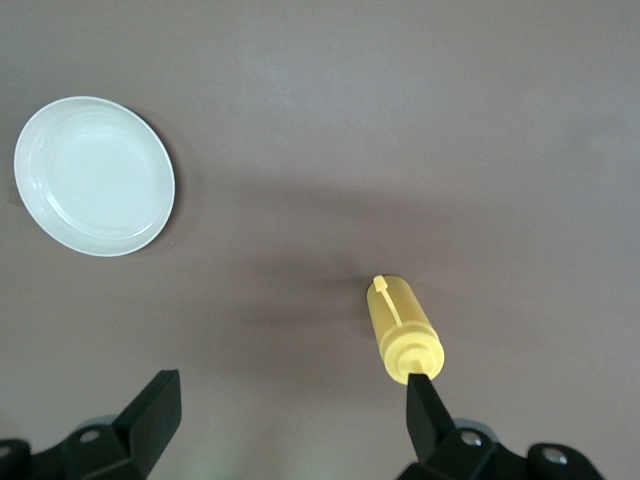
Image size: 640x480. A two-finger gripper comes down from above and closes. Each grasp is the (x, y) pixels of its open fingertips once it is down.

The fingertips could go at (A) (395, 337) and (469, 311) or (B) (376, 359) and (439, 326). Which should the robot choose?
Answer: B

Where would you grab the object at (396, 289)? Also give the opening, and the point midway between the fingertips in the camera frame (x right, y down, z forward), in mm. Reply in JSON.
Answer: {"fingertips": [[371, 355], [444, 327]], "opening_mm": 83, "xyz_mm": [90, 106, 410]}

